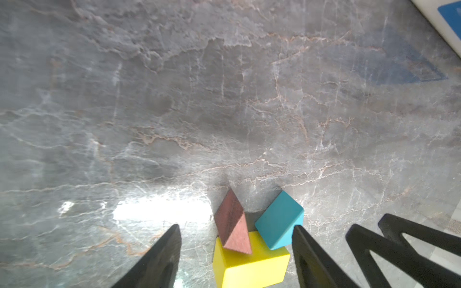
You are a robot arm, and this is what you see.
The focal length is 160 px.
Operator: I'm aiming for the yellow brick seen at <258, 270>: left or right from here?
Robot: Right.
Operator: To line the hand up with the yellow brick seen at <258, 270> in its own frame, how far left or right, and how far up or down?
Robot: 1.8 centimetres to the right / 5.2 centimetres down.
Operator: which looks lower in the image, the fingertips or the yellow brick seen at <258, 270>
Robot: The yellow brick seen at <258, 270>.
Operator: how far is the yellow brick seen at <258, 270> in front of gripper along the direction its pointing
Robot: 0.8 centimetres.
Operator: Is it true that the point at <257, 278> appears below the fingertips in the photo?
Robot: Yes.
